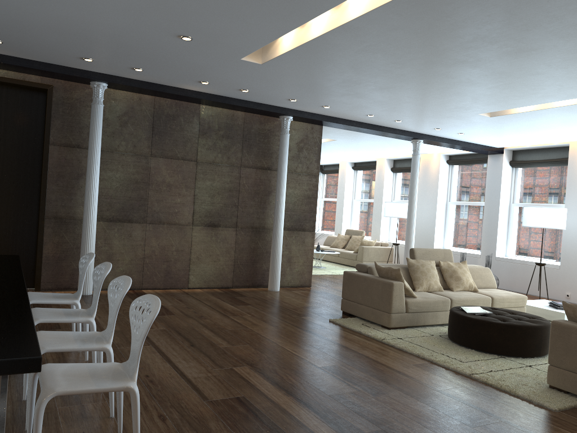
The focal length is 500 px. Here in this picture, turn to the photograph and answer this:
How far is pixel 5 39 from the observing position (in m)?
5.48

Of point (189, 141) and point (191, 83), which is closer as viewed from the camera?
point (191, 83)

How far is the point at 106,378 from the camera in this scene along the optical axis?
8.26ft

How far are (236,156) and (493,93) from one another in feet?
12.9

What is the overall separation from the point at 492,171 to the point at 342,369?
8.06m

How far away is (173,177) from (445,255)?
13.9 ft

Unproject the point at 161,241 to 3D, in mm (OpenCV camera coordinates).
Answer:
(-1933, 373, 7601)

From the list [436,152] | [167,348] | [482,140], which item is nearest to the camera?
[167,348]

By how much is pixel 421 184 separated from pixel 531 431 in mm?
9914

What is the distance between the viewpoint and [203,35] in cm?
491

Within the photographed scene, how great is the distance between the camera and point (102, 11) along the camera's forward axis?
4.46m

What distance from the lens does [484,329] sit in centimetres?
516

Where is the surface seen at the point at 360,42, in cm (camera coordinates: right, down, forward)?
(69, -166, 477)

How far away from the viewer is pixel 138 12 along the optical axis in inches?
174

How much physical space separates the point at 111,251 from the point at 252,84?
313 centimetres

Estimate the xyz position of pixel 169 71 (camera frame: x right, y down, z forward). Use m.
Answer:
(-1.51, -1.84, 6.33)

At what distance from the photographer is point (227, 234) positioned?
814 centimetres

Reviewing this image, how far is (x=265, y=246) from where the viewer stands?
27.8 ft

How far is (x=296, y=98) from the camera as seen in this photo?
24.1 ft

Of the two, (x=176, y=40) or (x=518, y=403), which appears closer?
(x=518, y=403)

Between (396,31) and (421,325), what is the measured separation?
3.50m

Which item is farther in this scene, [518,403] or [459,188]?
[459,188]

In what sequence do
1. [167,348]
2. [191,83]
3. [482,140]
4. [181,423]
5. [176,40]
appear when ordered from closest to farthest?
[181,423] < [167,348] < [176,40] < [191,83] < [482,140]
